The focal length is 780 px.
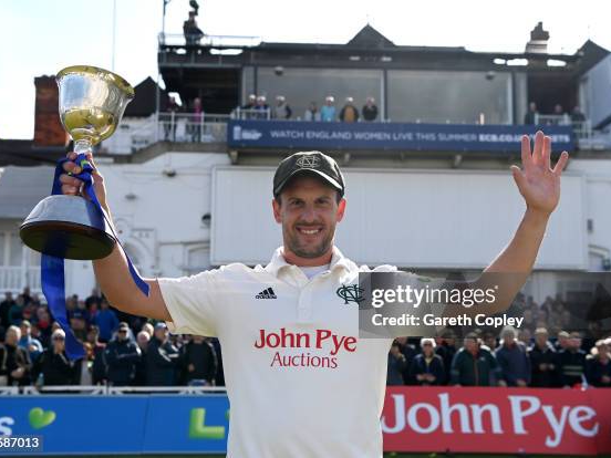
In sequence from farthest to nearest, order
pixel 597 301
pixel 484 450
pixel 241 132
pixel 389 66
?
pixel 389 66 > pixel 241 132 > pixel 484 450 > pixel 597 301

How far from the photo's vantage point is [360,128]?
24.3 m

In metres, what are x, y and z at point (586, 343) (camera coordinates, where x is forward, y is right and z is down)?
(12.84, 4.59, 1.87)

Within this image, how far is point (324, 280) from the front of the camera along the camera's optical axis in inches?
120

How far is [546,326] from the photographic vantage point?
7.30 metres

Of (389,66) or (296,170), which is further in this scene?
(389,66)

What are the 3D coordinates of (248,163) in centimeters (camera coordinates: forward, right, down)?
(2480, -181, -209)

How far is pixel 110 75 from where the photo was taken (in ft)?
11.1

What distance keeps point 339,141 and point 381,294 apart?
21281 mm

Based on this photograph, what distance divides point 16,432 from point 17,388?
899 millimetres

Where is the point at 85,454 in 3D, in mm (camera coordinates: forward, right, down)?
(10791, -3036, 3113)

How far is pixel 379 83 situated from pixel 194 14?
7268 mm

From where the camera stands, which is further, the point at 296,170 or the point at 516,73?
the point at 516,73

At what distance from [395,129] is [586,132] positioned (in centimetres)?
670

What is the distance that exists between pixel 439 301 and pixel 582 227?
2332 cm

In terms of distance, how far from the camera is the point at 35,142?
30.6 m

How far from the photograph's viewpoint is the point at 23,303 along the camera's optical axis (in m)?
18.3

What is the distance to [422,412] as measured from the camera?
452 inches

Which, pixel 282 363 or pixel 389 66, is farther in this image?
pixel 389 66

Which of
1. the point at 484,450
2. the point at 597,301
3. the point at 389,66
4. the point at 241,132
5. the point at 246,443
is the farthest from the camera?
the point at 389,66

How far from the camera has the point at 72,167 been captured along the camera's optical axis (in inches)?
122

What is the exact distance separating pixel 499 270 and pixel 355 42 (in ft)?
92.0

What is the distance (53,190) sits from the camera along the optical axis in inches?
124
